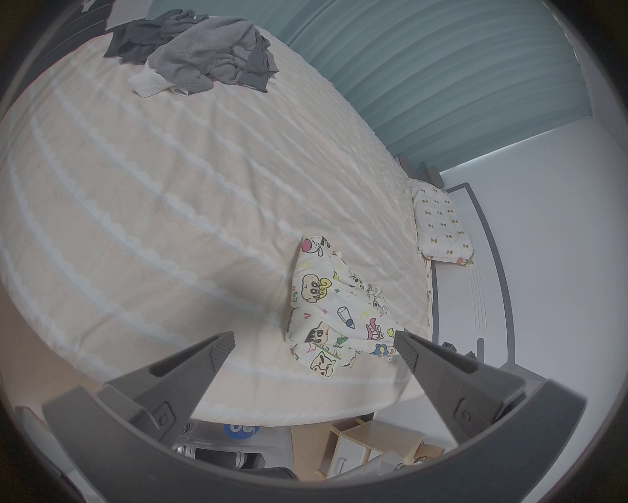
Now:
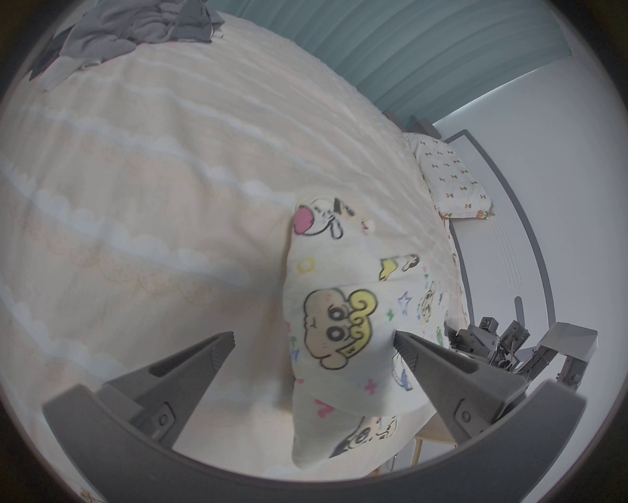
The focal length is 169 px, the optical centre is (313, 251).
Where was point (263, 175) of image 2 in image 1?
[288, 218]
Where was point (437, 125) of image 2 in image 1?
[443, 174]
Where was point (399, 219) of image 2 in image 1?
[370, 253]
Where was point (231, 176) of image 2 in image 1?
[274, 216]
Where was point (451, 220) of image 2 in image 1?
[434, 262]
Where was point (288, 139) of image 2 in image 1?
[305, 195]
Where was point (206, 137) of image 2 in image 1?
[264, 191]
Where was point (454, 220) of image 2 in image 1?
[436, 262]
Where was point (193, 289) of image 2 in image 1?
[252, 264]
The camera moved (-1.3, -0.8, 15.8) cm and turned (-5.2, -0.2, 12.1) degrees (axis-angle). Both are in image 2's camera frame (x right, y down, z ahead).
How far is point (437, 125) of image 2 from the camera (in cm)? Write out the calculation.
Same point in image 1: (443, 174)
Lens distortion: too large to triangulate
Depth ~ 103.9 cm
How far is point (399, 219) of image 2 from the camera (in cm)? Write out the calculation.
Same point in image 1: (370, 253)
Lens distortion: too large to triangulate
Depth ~ 31.3 cm
